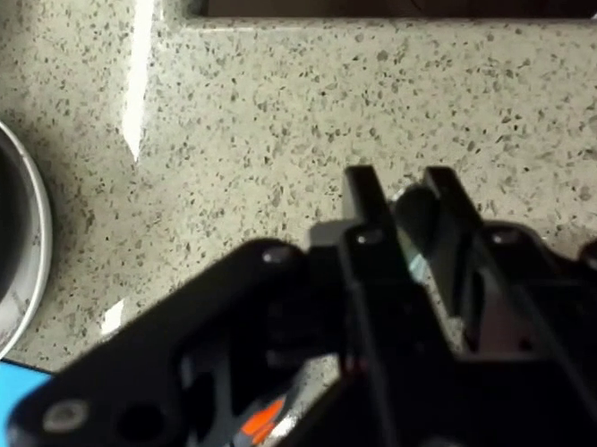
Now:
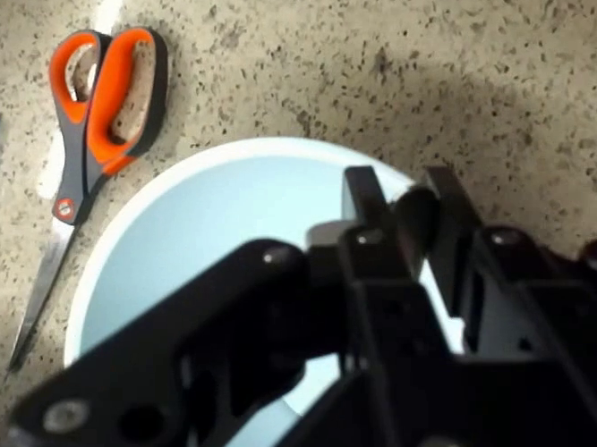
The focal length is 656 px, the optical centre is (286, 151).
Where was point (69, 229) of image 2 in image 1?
out of view
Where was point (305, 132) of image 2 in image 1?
hidden
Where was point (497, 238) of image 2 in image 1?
on the gripper
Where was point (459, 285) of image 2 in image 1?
on the gripper
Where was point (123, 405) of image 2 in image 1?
on the gripper
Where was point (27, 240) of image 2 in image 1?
out of view
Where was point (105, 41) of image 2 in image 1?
hidden
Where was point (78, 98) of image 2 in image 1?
hidden
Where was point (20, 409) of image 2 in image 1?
on the gripper
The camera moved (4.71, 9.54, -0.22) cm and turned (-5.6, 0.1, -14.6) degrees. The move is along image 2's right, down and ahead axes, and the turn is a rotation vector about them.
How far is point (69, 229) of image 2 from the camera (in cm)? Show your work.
Same point in image 1: out of view, so can't triangulate
Depth ≈ 36.3 cm
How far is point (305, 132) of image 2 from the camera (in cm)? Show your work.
Same point in image 1: hidden, so can't triangulate
Depth ≈ 32.2 cm
